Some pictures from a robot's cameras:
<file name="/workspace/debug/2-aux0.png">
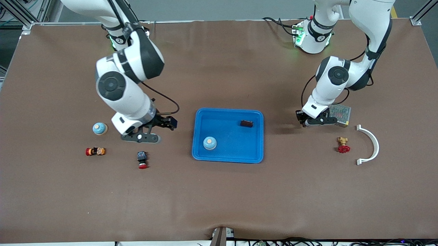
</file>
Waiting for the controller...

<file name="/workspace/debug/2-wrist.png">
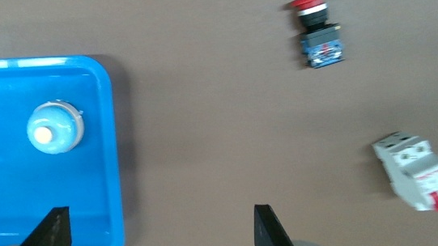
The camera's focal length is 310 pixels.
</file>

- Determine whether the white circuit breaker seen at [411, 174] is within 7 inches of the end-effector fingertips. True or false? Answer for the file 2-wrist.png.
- False.
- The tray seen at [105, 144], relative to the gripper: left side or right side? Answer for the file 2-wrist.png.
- Left.
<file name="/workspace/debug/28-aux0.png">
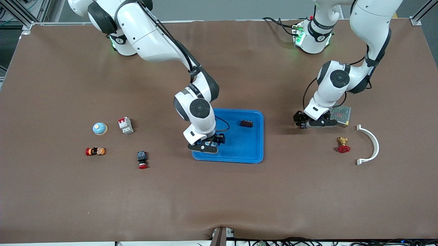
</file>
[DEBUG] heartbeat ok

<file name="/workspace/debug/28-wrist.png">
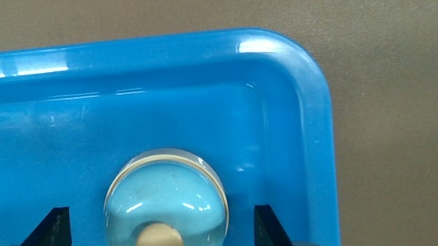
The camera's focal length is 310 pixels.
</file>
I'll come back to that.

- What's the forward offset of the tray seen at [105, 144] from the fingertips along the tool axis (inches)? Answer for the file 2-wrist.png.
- About 8.0 inches.
